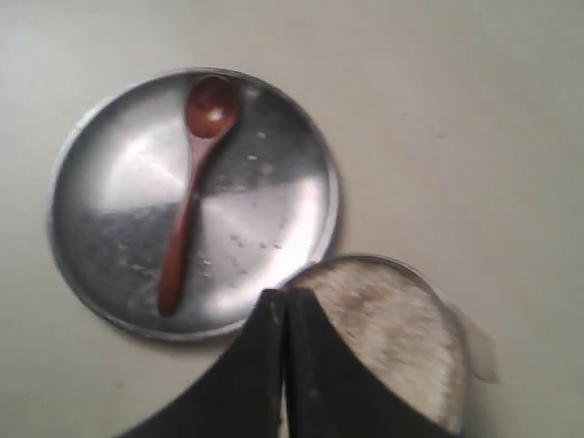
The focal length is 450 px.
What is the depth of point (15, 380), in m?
0.295
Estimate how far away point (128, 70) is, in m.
0.356
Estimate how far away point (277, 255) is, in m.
0.329
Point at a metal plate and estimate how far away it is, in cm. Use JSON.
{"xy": [266, 213], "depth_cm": 33.7}
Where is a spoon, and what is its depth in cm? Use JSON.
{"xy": [212, 107], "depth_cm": 34.9}
